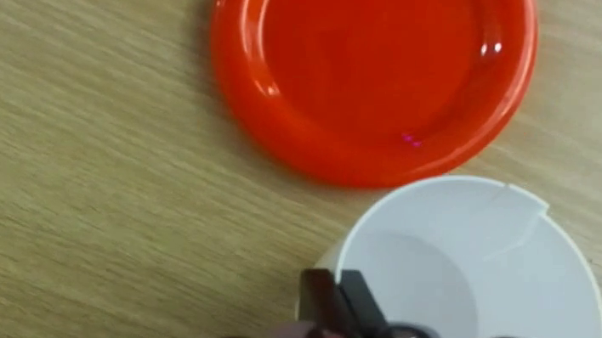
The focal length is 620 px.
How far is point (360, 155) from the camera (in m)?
0.26
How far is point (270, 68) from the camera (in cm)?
26.7
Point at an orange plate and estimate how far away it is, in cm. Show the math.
Location: (373, 36)
Endpoints: (212, 57), (533, 57)
Size in the image = 533 - 212 = 321 px
Physical size ≈ 13.3 cm
Distance = focal length · physical size / size in the image = 620 · 13.3 / 321 = 25.7 cm
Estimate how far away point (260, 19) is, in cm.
26.8
